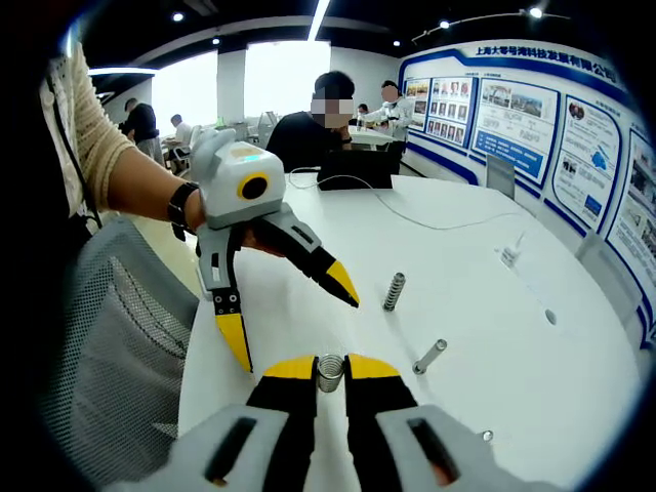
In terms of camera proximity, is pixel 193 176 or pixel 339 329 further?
pixel 339 329

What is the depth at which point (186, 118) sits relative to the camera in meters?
2.893

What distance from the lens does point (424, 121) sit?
2.884 metres

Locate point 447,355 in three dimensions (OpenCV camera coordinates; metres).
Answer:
(0.140, 0.123, 0.215)

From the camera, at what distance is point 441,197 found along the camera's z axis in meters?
0.624

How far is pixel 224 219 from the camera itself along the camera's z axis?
6.70 inches

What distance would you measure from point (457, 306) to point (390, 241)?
0.582 ft

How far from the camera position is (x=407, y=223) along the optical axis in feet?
1.510

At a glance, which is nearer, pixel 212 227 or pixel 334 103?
pixel 212 227

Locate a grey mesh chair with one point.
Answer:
(114, 339)

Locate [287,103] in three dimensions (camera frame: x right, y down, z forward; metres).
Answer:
(-0.857, -2.897, 3.351)

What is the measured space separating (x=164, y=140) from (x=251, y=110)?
5.793 feet

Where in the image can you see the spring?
(328, 376)

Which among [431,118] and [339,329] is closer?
[339,329]

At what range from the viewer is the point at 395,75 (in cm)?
322.7

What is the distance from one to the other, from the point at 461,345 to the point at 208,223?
12.44 inches

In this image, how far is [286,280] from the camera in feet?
0.997

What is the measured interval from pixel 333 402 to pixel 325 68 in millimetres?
4711

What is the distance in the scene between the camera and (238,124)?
3.351 metres
